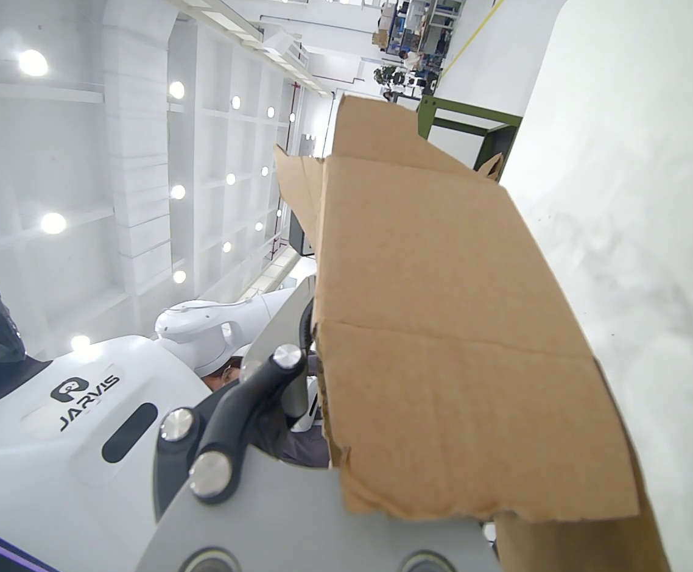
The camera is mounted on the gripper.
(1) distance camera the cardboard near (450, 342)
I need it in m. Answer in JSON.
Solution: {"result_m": 0.07}
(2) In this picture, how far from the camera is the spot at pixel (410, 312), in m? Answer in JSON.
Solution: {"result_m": 0.07}
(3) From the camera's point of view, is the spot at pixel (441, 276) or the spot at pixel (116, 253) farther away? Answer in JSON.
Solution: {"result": "spot at pixel (116, 253)"}
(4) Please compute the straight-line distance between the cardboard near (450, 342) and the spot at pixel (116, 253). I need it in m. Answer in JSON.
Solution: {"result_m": 5.03}
